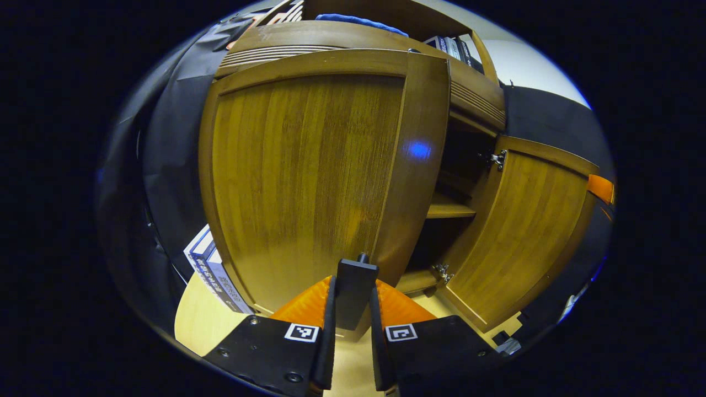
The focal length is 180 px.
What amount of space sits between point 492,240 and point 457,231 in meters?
0.119

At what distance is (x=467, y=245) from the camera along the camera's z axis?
359 mm

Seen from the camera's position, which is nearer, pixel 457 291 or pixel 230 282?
pixel 230 282

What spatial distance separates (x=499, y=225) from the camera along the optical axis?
27.1cm

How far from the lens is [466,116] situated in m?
0.226

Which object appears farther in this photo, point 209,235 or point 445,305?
point 445,305

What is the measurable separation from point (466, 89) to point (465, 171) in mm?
235

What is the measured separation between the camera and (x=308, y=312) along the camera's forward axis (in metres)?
0.074

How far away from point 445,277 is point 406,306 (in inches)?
17.60

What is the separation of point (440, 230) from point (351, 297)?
1.450 feet

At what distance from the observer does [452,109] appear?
216mm

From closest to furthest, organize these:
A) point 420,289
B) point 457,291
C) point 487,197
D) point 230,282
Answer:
1. point 230,282
2. point 487,197
3. point 457,291
4. point 420,289

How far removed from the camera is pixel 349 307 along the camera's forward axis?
0.119m

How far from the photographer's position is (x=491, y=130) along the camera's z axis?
0.807 ft

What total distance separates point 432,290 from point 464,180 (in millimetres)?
398

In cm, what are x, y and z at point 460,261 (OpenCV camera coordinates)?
(28.3, 18.0, 37.8)

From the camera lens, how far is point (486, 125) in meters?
0.238

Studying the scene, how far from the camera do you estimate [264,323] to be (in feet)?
0.176

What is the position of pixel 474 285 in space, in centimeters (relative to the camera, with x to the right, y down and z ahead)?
(30.0, 24.0, 31.2)

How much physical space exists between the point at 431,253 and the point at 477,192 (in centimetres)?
28.4

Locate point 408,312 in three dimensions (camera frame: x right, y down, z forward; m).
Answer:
(0.029, 0.067, 0.072)

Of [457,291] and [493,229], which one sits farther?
[457,291]

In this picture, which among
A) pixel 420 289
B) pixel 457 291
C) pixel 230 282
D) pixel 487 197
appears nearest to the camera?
pixel 230 282
